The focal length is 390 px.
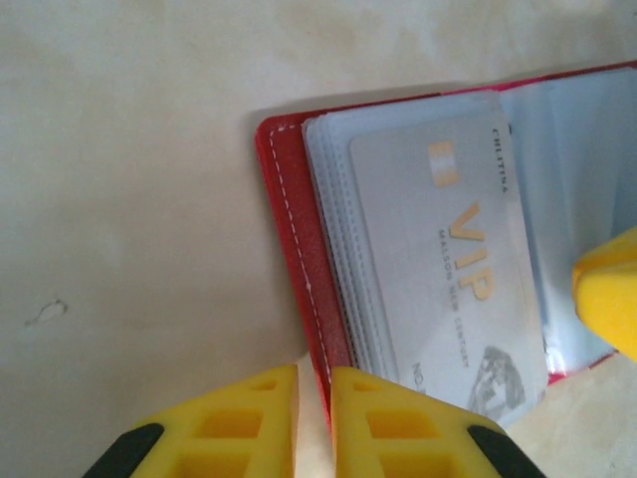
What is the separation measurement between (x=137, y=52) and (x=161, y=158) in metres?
0.02

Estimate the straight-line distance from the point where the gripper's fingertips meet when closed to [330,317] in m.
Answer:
0.02

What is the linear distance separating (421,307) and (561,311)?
0.193 feet

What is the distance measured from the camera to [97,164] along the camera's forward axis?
0.08 metres

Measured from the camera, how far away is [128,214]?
8.3 cm

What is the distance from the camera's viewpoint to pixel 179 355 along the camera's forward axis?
0.289 feet

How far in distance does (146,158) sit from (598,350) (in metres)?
0.15

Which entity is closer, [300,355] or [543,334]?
[300,355]

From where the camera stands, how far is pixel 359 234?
0.306 feet

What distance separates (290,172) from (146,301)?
1.70 inches

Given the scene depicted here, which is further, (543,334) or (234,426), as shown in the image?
(543,334)

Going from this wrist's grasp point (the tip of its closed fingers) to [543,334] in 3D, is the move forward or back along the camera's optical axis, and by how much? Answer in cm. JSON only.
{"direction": "forward", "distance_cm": 3.2}

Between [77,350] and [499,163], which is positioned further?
[499,163]

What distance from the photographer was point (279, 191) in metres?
0.09

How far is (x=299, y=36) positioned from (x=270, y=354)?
0.08 m

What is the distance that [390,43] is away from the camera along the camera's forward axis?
0.358 ft

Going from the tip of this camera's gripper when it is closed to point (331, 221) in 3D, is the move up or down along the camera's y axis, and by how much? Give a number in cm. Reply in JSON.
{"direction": "up", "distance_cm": 3.9}

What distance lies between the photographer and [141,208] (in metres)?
0.08

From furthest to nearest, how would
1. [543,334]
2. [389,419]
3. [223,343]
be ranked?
[543,334] → [223,343] → [389,419]

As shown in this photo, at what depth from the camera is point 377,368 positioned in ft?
0.32

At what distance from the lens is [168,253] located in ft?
0.28

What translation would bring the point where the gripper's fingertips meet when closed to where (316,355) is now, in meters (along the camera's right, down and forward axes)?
(0.000, -0.006, 0.005)

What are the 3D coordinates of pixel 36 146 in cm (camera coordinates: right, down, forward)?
(-5.4, -1.9, 7.6)

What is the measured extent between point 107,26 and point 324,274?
0.07m

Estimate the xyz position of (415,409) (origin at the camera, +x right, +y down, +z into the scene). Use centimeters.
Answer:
(1.9, 3.0, 7.1)

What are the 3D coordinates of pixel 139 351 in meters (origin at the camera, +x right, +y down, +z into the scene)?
(-0.037, 0.024, 0.085)

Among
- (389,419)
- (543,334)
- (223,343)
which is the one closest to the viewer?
(389,419)
